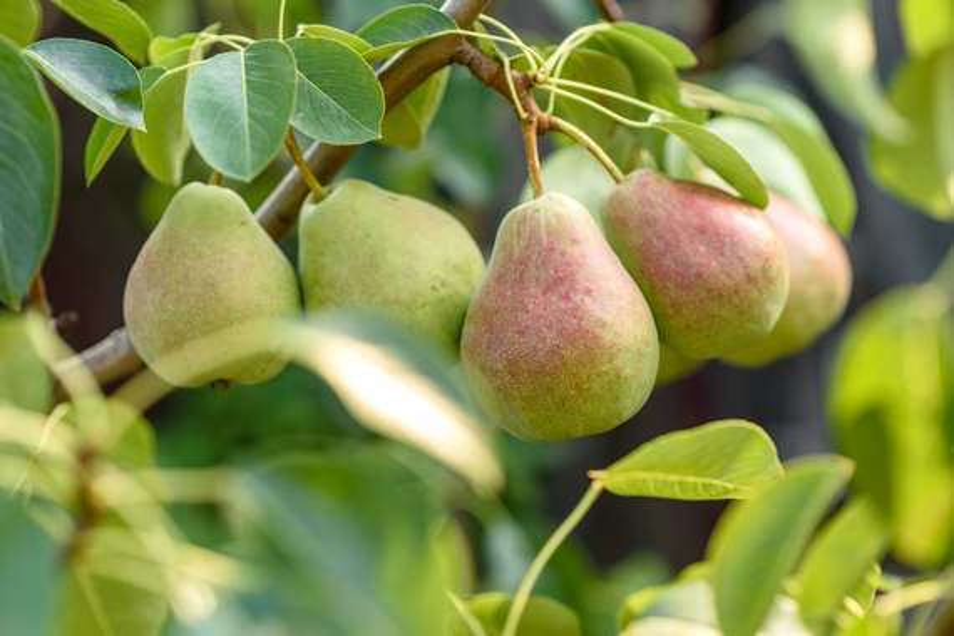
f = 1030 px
Question: How wide do my fingers need to spread to hold the pear stem at (533, 154)?
Answer: 5 millimetres

Question: What does the cluster of pears at (506, 312) measure lengthwise?
1. 279 millimetres 2. 140 millimetres
Answer: 1

Question: Not the length, the width: how wide is the pear at (558, 327)?
1. 152 millimetres 2. 70 millimetres
Answer: 2

Question: The pear stem at (533, 154) length?
Answer: 31 millimetres

Question: Give me the direct distance from the cluster of pears at (506, 312) to the green leaf at (405, 380).
1. 160 millimetres 2. 244 millimetres 3. 105 millimetres
Answer: 3

